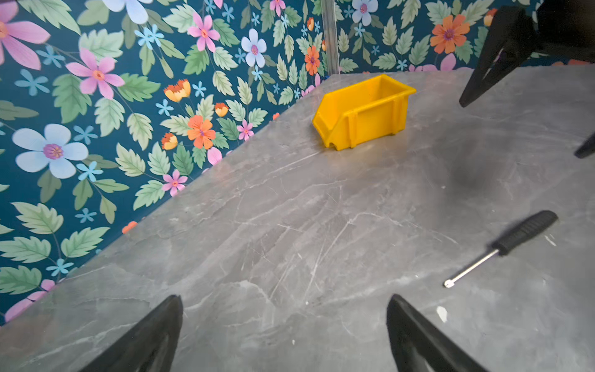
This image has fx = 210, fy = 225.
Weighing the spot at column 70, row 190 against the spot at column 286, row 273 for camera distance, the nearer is the spot at column 286, row 273.
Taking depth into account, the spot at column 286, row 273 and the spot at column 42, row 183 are 44.8 cm apart.
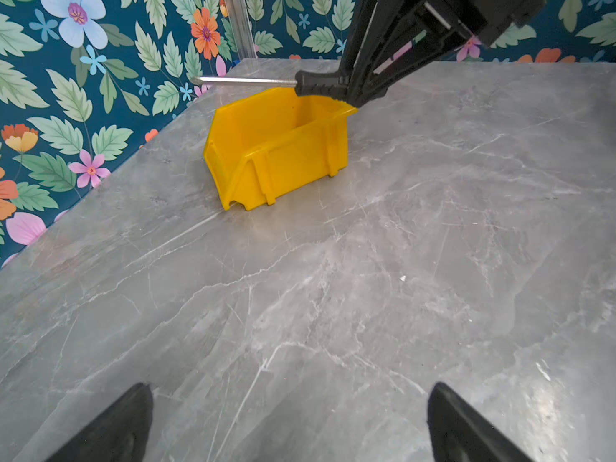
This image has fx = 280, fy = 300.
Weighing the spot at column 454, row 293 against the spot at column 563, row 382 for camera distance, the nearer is the spot at column 563, row 382.
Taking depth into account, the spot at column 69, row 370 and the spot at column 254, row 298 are 18.5 cm apart.
